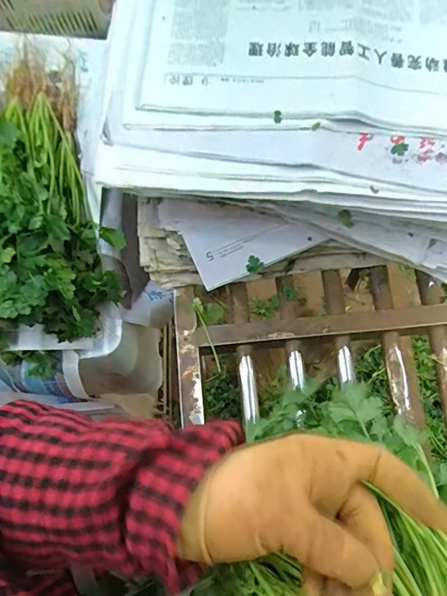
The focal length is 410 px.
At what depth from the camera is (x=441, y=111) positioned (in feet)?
1.384

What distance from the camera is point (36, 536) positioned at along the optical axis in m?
0.212

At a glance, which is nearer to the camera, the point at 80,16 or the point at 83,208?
the point at 83,208

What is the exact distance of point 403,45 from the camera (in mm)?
446

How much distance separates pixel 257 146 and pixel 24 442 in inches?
12.49

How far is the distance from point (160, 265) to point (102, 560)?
13.40 inches

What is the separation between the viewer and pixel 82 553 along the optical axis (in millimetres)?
208

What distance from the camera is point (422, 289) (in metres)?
0.498

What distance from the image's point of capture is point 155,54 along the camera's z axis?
45.4cm

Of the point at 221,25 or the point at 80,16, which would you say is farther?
the point at 80,16

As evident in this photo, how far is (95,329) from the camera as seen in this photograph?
19.08 inches

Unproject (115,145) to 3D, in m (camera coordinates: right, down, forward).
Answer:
(-0.096, -0.130, 0.424)

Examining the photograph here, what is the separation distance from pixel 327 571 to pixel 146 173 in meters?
0.364

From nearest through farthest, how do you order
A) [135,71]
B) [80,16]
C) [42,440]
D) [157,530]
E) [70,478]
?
[157,530] → [70,478] → [42,440] → [135,71] → [80,16]

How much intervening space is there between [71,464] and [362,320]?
0.376 m

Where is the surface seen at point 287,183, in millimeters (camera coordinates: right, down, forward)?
(61, -97, 403)

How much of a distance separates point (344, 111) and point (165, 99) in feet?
0.544

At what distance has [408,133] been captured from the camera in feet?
1.353

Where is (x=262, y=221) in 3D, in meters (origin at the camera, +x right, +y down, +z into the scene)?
(0.046, -0.078, 0.488)

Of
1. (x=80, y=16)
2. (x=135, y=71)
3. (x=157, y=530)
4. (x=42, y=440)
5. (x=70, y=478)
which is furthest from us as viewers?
(x=80, y=16)

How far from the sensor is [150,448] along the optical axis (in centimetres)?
20.8

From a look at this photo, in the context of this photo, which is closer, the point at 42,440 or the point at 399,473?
the point at 399,473

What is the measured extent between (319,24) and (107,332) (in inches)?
14.91
